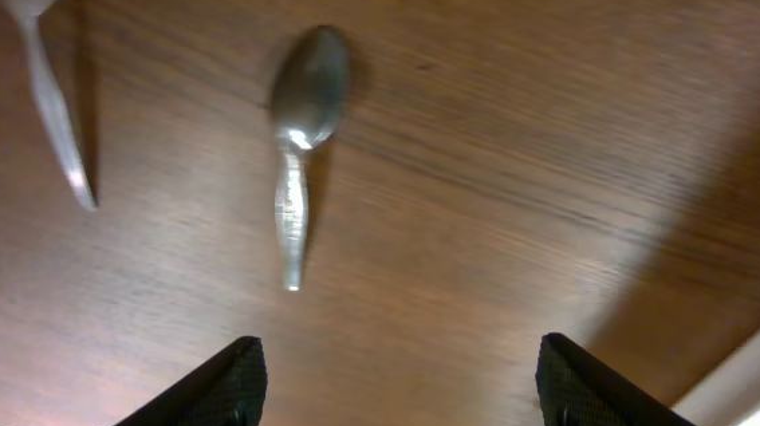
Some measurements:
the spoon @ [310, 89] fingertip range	10.4 centimeters.
